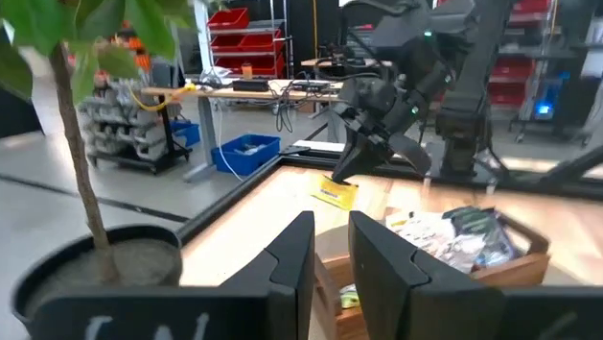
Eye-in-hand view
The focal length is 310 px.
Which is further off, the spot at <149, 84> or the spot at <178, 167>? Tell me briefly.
Looks like the spot at <178, 167>.

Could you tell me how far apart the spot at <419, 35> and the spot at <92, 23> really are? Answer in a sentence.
The distance is about 32cm.

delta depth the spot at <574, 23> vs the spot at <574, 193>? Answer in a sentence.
The spot at <574, 23> is farther by 281cm.

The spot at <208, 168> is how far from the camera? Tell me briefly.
Close to 290cm.

